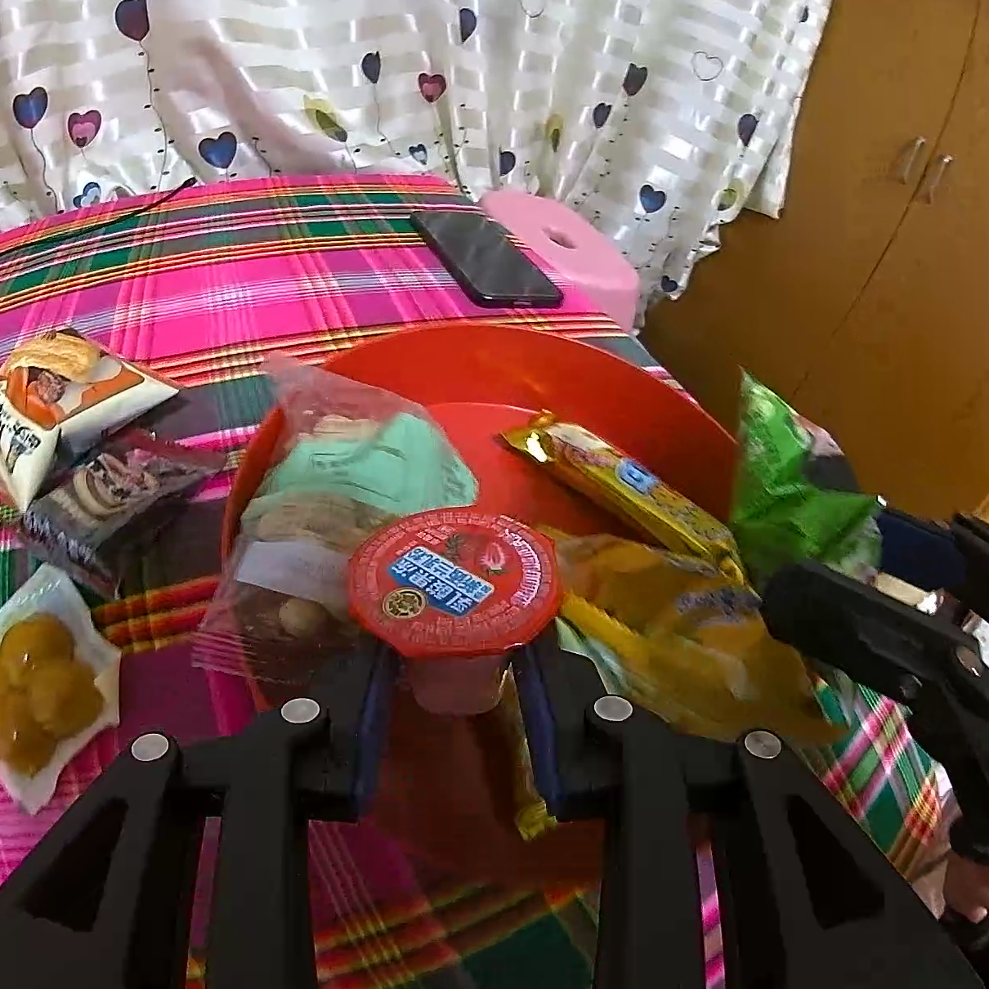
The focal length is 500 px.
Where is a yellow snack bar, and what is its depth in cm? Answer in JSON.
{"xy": [625, 486], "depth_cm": 20.1}
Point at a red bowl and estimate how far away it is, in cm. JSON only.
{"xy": [494, 364], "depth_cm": 23.3}
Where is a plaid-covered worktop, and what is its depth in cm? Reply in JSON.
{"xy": [306, 282], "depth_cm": 31.5}
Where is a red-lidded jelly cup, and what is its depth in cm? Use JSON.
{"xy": [454, 584], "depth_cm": 10.2}
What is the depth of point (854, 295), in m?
0.601
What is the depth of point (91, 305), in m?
0.262
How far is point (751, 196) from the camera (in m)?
0.691
